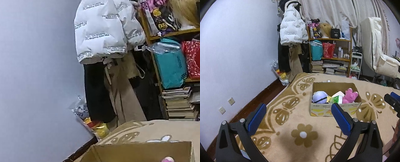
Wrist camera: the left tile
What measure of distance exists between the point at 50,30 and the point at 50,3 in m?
0.254

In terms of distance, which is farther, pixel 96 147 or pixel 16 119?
pixel 16 119

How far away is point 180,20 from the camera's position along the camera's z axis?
1.124 meters

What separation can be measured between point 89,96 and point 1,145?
71.1 cm

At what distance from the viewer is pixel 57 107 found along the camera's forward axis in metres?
1.401

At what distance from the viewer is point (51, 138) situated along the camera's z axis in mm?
1335

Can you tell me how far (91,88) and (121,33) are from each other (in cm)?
44.4

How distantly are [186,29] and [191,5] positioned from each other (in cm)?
17.0

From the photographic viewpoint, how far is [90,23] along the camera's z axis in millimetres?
1075

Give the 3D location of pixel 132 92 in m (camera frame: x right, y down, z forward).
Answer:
(0.231, 0.083, 1.314)

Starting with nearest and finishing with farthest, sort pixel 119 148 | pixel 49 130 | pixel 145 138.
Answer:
pixel 119 148
pixel 145 138
pixel 49 130

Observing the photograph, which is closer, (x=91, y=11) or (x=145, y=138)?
(x=145, y=138)

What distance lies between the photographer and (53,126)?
4.456 feet

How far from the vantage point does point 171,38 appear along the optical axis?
3.736 feet

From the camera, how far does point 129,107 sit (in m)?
1.338

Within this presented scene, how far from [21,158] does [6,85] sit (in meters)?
0.511

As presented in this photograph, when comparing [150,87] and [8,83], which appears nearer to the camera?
[8,83]

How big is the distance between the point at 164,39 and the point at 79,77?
0.736 metres

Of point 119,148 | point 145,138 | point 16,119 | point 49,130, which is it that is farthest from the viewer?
point 49,130

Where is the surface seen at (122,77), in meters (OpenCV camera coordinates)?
(0.156, -0.026, 1.319)

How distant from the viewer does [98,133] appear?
1401 millimetres

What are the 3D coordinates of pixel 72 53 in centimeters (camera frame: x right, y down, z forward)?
(-23.4, -23.8, 153.4)

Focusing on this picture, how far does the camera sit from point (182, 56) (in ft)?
3.632
